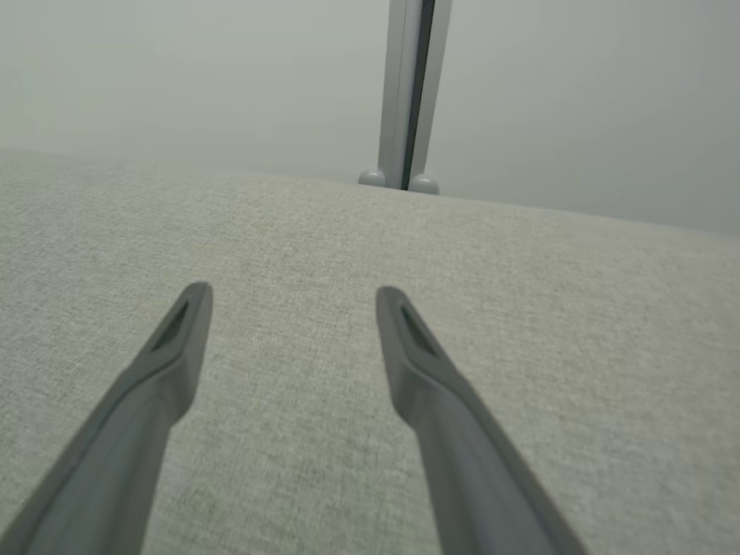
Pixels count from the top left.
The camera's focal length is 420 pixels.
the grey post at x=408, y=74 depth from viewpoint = 510 mm
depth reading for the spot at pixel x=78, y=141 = 664 mm
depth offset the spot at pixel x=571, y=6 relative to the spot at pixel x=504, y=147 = -97 mm
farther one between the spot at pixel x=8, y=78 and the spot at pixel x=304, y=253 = the spot at pixel x=8, y=78
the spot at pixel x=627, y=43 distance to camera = 447 mm
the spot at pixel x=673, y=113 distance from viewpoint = 477 mm
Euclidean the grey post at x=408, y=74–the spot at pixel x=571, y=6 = 171 mm
